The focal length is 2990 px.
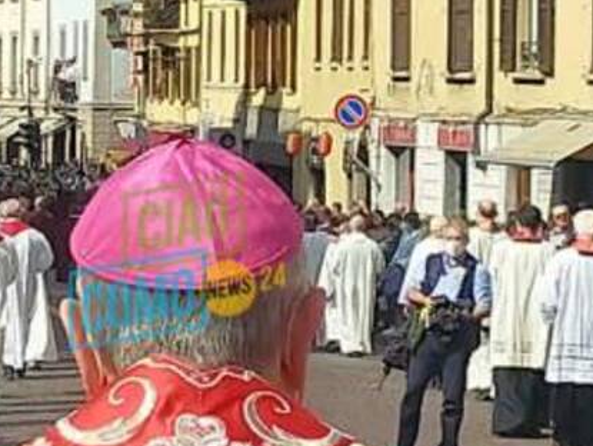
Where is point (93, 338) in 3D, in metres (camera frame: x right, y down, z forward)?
(-0.24, 0.14, 3.56)

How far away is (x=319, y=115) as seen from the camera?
55.0 metres

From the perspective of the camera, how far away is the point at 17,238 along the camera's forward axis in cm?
2850

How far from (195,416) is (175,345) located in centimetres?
10

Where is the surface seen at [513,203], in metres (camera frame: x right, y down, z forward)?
(2.99, -0.27, 41.34)

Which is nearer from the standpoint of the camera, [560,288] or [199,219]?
[199,219]

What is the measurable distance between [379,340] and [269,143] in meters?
25.1

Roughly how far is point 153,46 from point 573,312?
57.6 m

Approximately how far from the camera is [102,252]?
11.6ft

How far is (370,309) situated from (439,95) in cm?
1068

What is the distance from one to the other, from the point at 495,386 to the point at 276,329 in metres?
21.1

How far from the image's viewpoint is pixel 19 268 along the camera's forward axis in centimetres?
2831

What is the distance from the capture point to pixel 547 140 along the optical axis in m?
39.9

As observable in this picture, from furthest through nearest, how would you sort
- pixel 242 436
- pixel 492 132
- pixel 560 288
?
pixel 492 132 → pixel 560 288 → pixel 242 436

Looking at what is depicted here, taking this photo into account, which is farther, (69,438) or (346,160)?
(346,160)

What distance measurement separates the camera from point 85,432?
137 inches

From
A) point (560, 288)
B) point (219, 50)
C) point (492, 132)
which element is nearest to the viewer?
point (560, 288)

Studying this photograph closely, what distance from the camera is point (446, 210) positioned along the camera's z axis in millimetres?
45287

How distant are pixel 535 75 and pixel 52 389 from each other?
14.0 meters

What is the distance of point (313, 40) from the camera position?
2205 inches

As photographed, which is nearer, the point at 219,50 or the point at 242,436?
the point at 242,436

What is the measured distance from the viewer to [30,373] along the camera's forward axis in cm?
3161

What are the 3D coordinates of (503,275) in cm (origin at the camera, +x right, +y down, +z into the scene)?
(169, 43, 2444)
